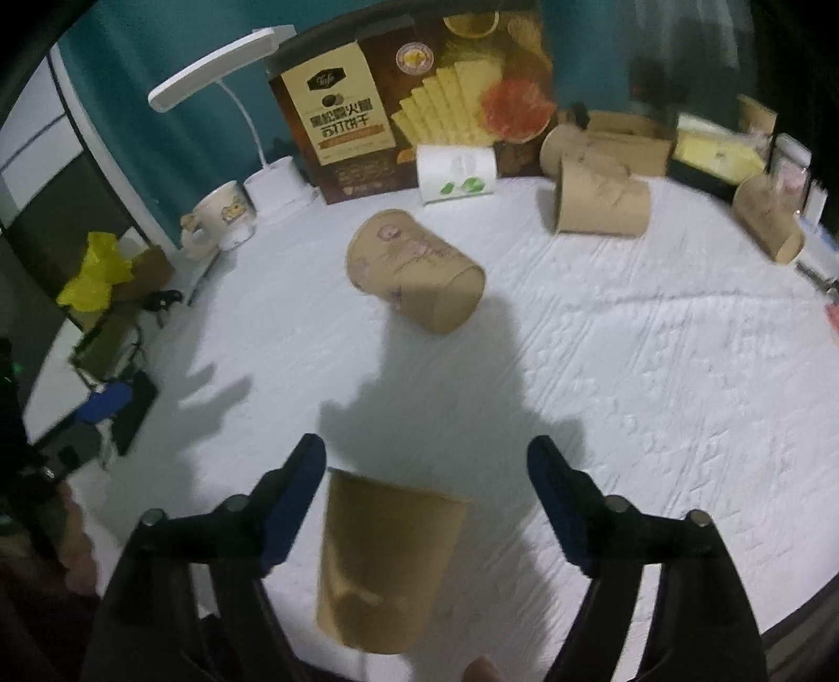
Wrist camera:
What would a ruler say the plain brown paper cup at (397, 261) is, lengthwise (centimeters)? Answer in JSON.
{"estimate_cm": 10.1}

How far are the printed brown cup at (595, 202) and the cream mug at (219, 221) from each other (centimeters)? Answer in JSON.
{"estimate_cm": 52.9}

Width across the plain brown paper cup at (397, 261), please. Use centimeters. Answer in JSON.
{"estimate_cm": 5.7}

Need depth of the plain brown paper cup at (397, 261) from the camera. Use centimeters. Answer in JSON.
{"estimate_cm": 20.5}

